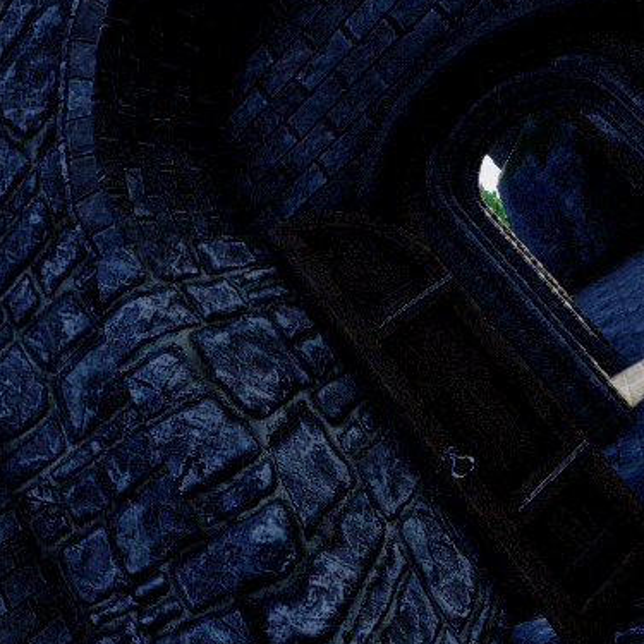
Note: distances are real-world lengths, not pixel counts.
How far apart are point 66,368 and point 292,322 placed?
1.52m

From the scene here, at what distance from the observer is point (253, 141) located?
3.94m

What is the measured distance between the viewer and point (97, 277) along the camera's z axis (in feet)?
9.77

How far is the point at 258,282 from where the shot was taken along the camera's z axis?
3.79 m

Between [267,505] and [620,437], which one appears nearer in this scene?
[267,505]

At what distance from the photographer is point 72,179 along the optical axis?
9.68ft

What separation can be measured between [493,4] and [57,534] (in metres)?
4.30

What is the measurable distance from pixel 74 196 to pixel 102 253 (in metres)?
0.38

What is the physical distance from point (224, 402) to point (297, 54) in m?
2.46

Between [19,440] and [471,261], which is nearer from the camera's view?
[19,440]

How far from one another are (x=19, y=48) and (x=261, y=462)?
2.91m

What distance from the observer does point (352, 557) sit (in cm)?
296

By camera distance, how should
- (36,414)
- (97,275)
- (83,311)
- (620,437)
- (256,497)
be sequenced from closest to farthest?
(256,497) → (97,275) → (83,311) → (36,414) → (620,437)

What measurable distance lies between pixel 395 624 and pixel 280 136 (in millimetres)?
2956

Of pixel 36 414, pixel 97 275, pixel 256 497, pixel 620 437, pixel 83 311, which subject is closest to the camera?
pixel 256 497

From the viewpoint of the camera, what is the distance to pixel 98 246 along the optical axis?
9.85ft

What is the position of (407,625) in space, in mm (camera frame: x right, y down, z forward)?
(369, 1419, 2997)

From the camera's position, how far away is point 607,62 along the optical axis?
16.0ft

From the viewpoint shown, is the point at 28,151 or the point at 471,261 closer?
the point at 28,151

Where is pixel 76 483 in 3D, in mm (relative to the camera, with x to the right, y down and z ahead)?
(-1580, 1016, 3490)

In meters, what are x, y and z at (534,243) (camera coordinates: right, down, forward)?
(5.84, -2.37, 16.53)

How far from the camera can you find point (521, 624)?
3766 mm

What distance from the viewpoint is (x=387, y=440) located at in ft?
12.8
